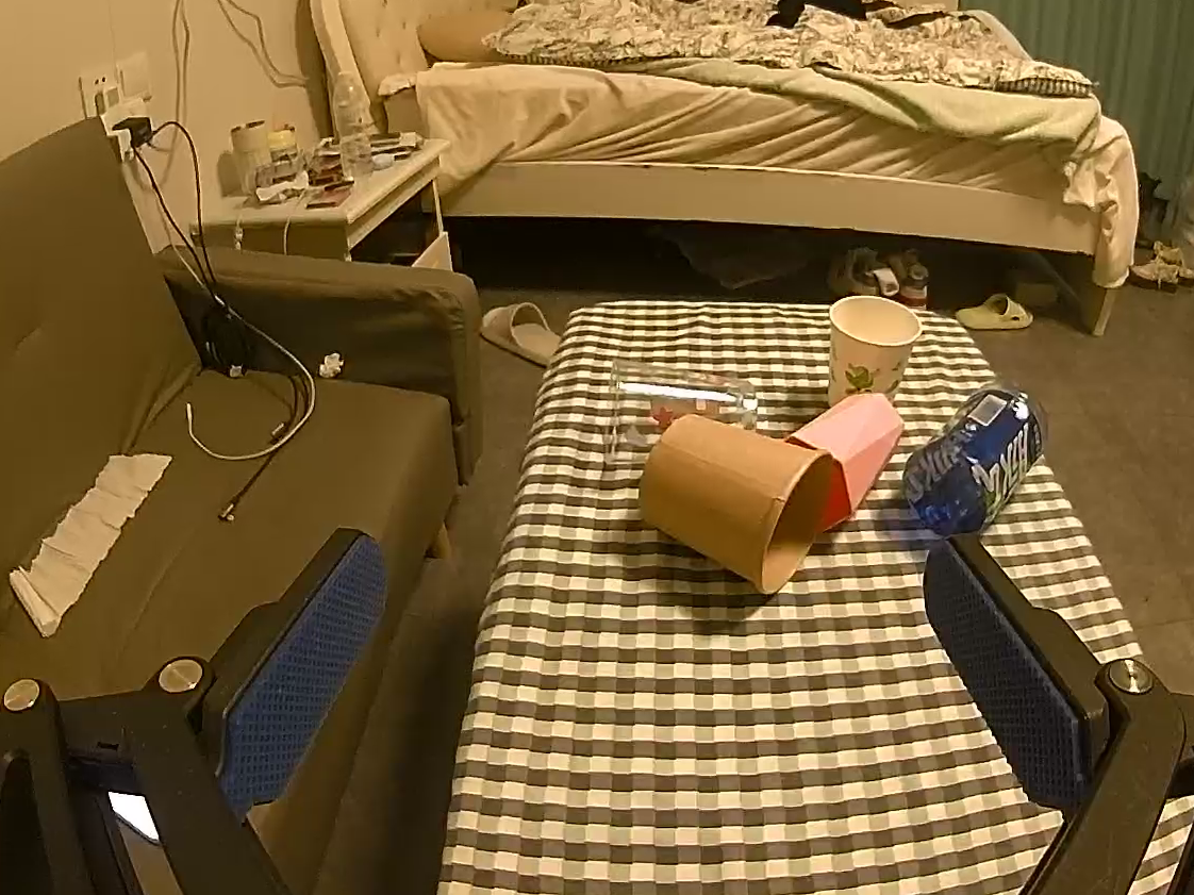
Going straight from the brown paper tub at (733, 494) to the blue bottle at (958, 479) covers 15 cm.
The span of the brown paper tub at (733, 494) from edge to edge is 7 cm.
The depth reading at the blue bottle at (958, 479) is 36 cm.
